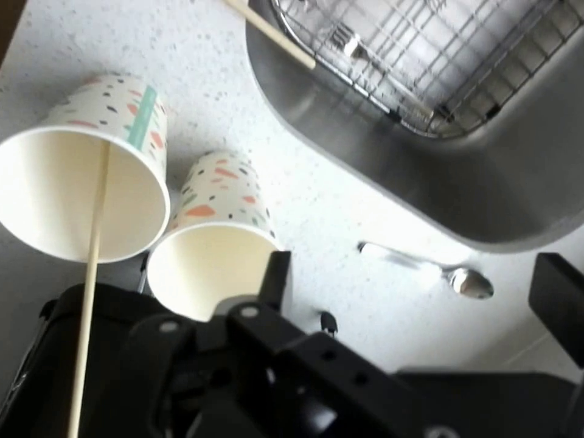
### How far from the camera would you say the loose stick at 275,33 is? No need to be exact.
Around 30 centimeters.

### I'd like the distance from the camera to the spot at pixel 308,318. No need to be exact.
Around 50 centimeters.

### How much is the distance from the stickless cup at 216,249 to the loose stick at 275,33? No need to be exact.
Around 15 centimeters.

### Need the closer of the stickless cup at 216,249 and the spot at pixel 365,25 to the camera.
The stickless cup at 216,249.

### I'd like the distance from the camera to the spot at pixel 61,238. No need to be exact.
Around 27 centimeters.

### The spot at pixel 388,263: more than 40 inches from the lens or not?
No.

